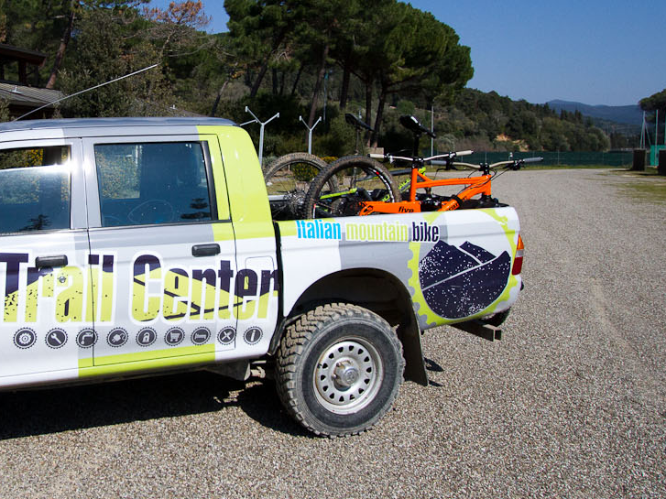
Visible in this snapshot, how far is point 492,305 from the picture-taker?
4986 millimetres

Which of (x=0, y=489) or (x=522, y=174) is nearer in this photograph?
(x=0, y=489)

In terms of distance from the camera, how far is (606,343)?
6982 mm

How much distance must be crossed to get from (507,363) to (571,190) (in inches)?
971

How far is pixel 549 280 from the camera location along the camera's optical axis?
983cm

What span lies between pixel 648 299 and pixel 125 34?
21861 millimetres

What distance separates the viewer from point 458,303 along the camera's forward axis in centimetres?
483

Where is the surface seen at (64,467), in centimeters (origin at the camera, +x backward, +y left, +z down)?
(-377, 154, 125)

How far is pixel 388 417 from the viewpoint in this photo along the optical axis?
4.90 meters

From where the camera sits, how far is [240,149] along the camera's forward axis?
4.14m

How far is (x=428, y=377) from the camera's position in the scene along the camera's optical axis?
199 inches

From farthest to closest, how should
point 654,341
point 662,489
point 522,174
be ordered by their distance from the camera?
point 522,174, point 654,341, point 662,489

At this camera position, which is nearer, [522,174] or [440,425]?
[440,425]

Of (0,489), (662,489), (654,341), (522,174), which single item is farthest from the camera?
(522,174)

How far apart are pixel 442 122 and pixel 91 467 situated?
76833mm

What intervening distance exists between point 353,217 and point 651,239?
37.7 feet

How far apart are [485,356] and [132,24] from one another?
3319 centimetres

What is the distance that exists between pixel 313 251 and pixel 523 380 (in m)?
2.41

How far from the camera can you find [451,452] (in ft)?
14.4

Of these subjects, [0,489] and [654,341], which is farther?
[654,341]

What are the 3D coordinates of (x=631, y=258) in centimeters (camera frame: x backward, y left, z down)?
(-1201, -452, 7)

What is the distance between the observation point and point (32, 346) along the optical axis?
348 cm

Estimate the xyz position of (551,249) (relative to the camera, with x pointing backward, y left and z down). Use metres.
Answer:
(-12.69, -3.56, -0.07)
